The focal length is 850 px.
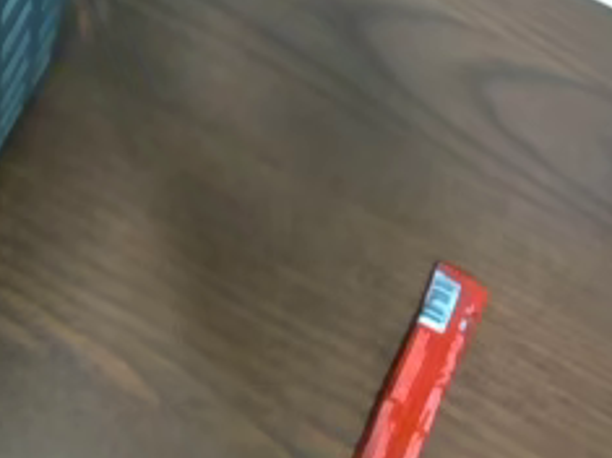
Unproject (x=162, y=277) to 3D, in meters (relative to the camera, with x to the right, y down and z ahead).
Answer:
(-0.074, 0.025, 0.429)

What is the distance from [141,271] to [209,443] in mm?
92

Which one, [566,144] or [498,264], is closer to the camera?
[498,264]

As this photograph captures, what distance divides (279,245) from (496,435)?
0.150 meters

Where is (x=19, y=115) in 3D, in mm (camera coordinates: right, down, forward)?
(-137, -54, 398)

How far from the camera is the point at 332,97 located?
489mm

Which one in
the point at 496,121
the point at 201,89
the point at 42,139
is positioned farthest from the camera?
the point at 496,121

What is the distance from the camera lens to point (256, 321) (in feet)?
1.423

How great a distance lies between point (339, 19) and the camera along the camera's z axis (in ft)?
1.665

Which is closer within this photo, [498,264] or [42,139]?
[42,139]

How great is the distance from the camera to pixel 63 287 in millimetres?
415

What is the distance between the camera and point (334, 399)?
43.1 cm

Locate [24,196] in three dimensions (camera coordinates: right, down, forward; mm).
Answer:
(-144, -17, 424)

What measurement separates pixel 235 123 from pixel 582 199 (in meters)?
0.210

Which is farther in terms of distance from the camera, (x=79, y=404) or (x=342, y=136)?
(x=342, y=136)

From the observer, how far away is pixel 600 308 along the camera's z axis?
1.600 ft

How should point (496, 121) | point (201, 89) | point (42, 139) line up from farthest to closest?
point (496, 121), point (201, 89), point (42, 139)

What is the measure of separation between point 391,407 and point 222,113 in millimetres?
182

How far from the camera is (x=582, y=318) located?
482mm

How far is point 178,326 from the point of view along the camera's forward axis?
1.388ft

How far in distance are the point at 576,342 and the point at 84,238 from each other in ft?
0.896

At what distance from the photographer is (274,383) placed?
1.398ft

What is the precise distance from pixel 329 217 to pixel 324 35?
0.376ft
